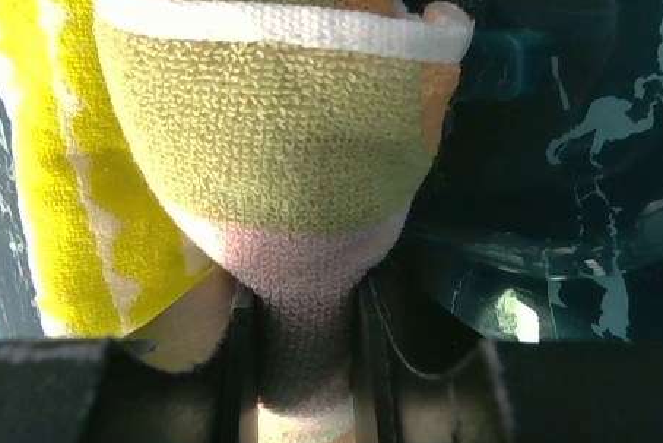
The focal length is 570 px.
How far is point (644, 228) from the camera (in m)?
0.111
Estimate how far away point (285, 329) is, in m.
0.106
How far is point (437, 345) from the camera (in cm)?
7.2
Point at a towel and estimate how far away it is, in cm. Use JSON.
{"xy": [279, 94], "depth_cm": 8.5}
